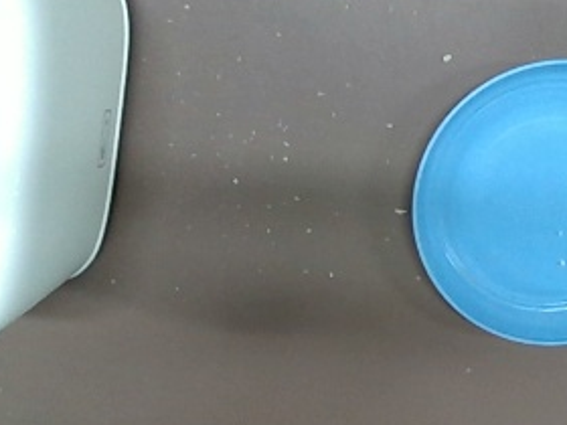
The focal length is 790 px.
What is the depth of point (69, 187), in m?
0.458
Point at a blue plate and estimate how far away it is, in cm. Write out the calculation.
Location: (561, 203)
Edge pixels: (558, 61), (558, 345)
Size in pixels = 345 − 61 = 284 px
Physical size ≈ 19.8 cm
Distance = focal length × physical size ÷ size in pixels = 790 × 19.8 ÷ 284 = 55.1 cm
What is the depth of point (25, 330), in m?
0.580
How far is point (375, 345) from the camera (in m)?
0.579
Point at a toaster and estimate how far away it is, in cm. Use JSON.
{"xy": [25, 106], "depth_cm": 38.7}
